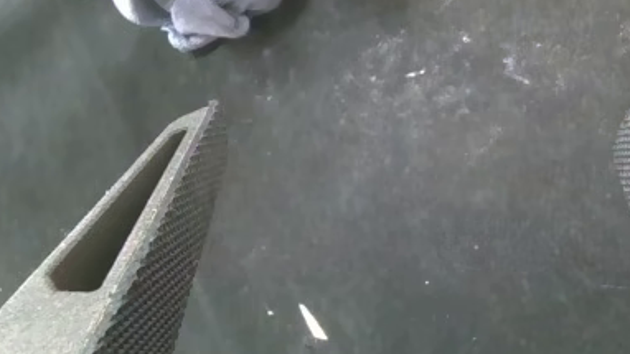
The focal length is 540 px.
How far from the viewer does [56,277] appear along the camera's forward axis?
0.315 feet

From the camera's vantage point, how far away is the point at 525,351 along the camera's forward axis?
227 mm

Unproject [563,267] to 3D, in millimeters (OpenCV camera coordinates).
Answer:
(113, 41, 233)

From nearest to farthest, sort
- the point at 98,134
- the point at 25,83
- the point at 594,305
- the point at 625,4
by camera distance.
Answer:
the point at 594,305, the point at 625,4, the point at 98,134, the point at 25,83

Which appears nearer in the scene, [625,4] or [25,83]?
[625,4]

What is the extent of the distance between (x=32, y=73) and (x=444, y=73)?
13.42 inches

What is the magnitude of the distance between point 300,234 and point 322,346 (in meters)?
0.061

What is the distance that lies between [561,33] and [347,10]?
0.452 feet

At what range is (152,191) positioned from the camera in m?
0.117

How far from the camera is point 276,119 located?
0.337 metres

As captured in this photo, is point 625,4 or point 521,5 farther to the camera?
point 521,5

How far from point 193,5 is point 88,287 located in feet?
0.923

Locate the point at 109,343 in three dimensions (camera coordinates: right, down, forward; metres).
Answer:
(-0.031, 0.025, 0.087)

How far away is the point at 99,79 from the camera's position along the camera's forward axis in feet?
1.382

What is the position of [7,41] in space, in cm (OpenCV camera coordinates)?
(-26.4, -11.8, 49.1)

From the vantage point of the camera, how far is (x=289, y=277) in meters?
0.291

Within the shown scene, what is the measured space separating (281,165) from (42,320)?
23.7cm

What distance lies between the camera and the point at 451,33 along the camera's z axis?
0.308 metres

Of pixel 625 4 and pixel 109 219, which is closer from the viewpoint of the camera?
pixel 109 219

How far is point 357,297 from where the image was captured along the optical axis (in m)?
0.271

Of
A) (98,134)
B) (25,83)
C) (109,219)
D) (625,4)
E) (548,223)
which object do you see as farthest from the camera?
(25,83)

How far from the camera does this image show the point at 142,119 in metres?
0.385

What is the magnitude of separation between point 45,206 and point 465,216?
28.8cm
